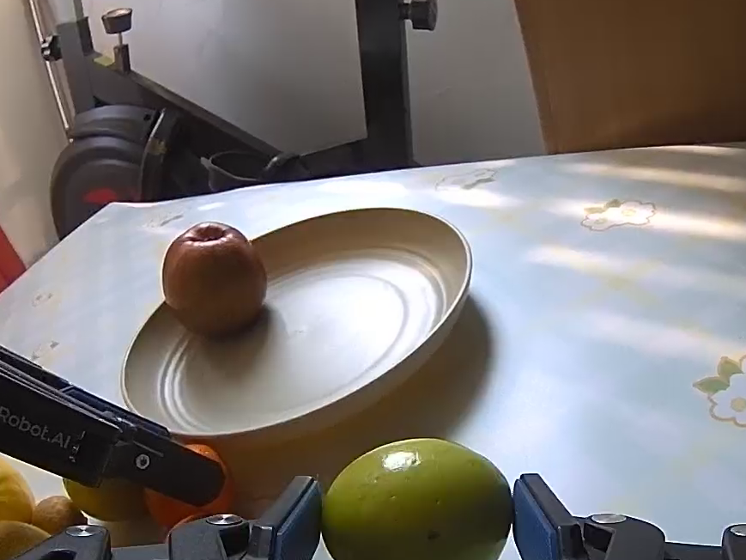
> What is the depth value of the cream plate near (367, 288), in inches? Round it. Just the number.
14
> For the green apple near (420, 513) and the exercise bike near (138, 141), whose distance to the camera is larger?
exercise bike
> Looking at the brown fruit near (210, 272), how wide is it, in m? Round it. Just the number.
0.06
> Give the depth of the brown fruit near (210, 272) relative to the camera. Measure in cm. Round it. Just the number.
33
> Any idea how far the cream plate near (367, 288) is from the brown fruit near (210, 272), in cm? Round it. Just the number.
9
